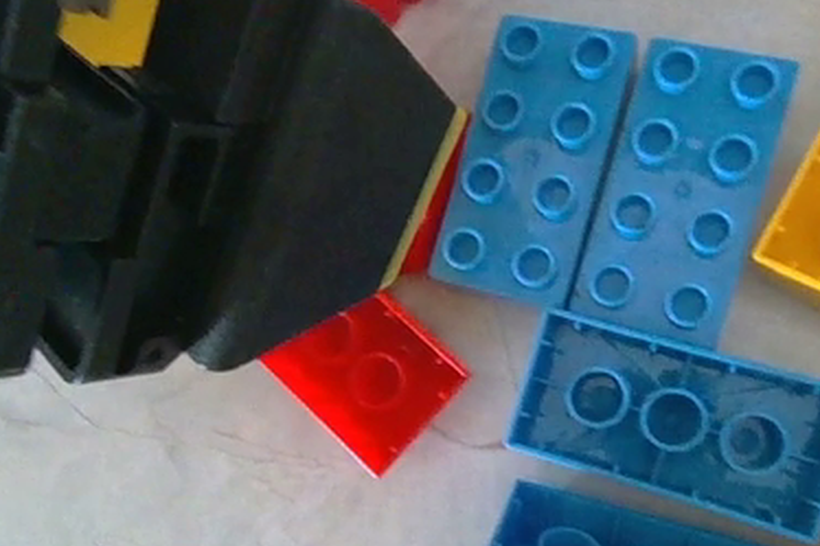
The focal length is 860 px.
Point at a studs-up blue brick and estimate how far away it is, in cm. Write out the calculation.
Location: (693, 161)
Opposite edges: (643, 331), (723, 50)
Apparent size = sqrt((723 - 643)^2 + (331 - 50)^2) = 292 px
True size: about 6.2 cm
Depth = focal length * true size / apparent size = 860 * 6.2 / 292 = 18.3 cm
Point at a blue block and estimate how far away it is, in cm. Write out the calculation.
Location: (737, 437)
Opposite edges: (665, 494), (703, 352)
Apparent size = sqrt((703 - 665)^2 + (494 - 352)^2) = 147 px
True size: about 3.1 cm
Depth = focal length * true size / apparent size = 860 * 3.1 / 147 = 18.1 cm
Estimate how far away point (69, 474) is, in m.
0.245
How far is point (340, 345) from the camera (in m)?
0.201
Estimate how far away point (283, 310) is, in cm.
13.7
